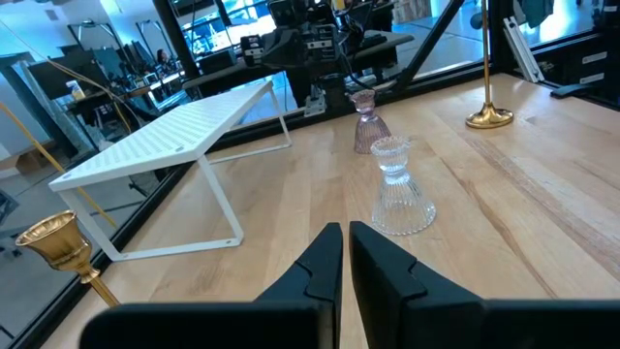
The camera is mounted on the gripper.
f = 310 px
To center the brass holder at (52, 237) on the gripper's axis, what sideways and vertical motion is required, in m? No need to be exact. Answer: left: 0.16 / down: 0.04
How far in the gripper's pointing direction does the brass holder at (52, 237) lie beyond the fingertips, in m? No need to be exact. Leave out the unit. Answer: 0.06
